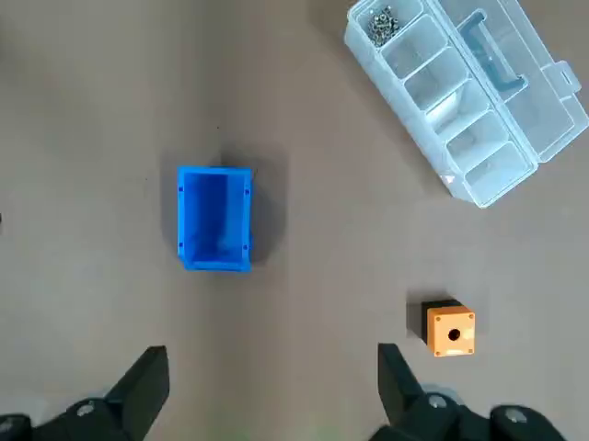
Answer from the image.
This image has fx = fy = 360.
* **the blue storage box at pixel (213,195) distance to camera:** 62.7 centimeters.
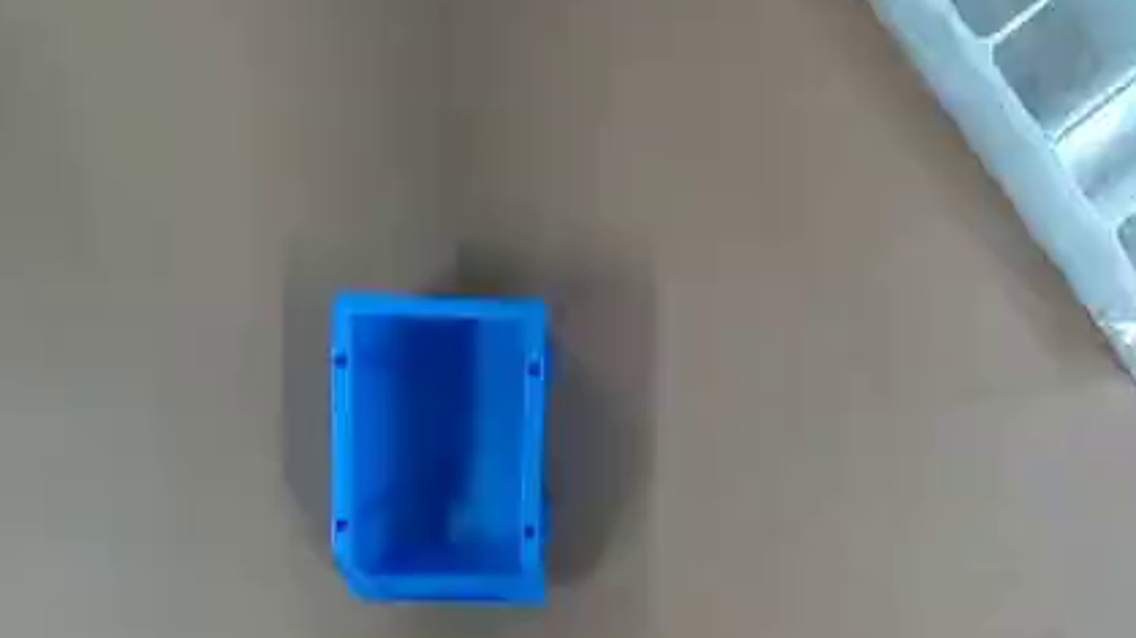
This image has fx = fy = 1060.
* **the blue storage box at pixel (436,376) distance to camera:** 63.2 centimeters.
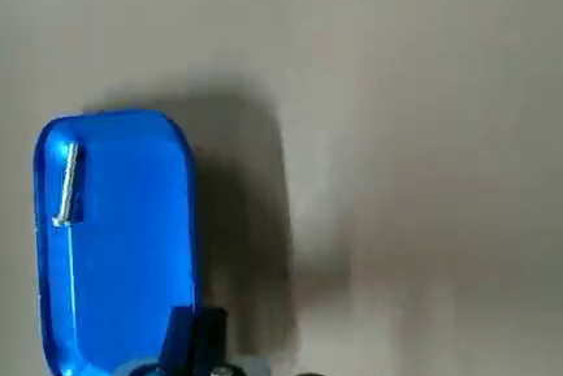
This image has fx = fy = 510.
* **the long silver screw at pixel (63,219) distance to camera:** 16.7 centimeters.
